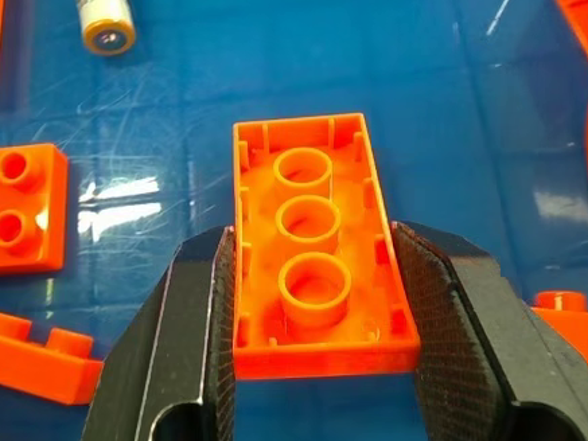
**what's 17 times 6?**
102

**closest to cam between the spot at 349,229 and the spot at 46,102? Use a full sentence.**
For the spot at 349,229 versus the spot at 46,102, closer to the camera is the spot at 349,229.

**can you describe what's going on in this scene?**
a dark two-fingered gripper is holding an orange toy brick with its hollow underside facing the camera. below it is a glossy blue surface with more orange pieces around the edges. part of what looks like a battery shows near the top left.

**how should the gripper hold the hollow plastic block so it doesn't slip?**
squeeze its long sides evenly

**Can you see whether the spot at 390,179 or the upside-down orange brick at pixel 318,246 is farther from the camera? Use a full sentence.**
Comparing the spot at 390,179 with the upside-down orange brick at pixel 318,246, the object at greater depth is the spot at 390,179.

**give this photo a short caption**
A robot gripper holds an upside-down orange toy brick above a shiny blue surface.

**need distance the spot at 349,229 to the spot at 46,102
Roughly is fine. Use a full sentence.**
Between the spot at 349,229 and the spot at 46,102, the distance is 10 cm.

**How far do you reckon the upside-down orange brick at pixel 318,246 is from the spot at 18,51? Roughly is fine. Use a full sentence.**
From the upside-down orange brick at pixel 318,246 to the spot at 18,51 it is 11 cm.

